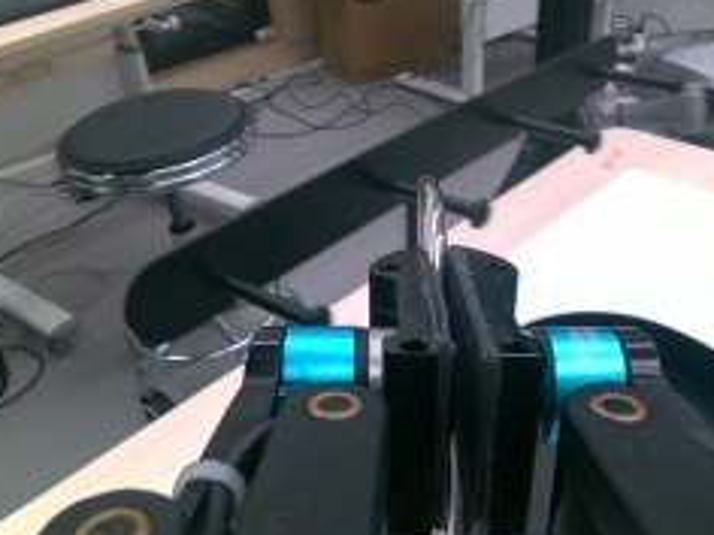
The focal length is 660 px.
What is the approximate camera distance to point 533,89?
25.8 cm

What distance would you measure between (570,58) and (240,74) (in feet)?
8.33

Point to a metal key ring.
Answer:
[428,234]

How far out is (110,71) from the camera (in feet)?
5.57

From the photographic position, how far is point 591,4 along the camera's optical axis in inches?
49.54

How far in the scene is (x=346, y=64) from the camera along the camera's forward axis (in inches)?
101.19

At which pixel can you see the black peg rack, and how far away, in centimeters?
[343,210], 20.4 centimeters

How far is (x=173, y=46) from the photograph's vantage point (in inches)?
98.16

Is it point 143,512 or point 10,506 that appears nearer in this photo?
point 143,512

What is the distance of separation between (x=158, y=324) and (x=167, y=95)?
3.572ft

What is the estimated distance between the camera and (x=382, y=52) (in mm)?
2542

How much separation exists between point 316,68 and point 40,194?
1.23m

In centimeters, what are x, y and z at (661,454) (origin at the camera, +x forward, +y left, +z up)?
(6.4, -3.0, -1.9)

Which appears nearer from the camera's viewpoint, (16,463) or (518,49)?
(16,463)

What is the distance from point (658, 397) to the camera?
0.243ft

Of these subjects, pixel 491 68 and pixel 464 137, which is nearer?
pixel 464 137

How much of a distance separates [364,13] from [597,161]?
6.526 ft

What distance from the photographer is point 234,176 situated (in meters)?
2.03

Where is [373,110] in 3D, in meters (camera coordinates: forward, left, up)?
(2.354, -0.061, 0.555)
